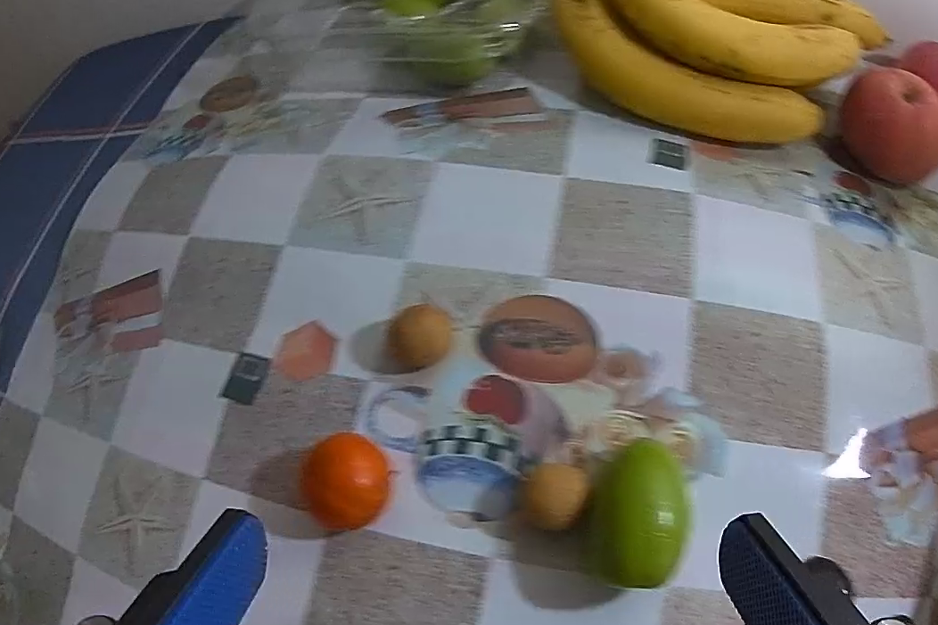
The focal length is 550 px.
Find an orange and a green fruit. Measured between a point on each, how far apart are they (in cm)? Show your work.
Orange: pixel (347, 472), depth ≈ 18.4 cm
Green fruit: pixel (639, 520), depth ≈ 16.8 cm
Offset across the image ≈ 9.9 cm
Depth offset = 18.4 − 16.8 = 1.6 cm
Total distance = √(offset across the image² + depth offset²) = √(9.9² + 1.6²) = 10.0 cm
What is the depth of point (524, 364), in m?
0.229
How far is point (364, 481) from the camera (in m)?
0.185
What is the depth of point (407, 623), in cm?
18.7
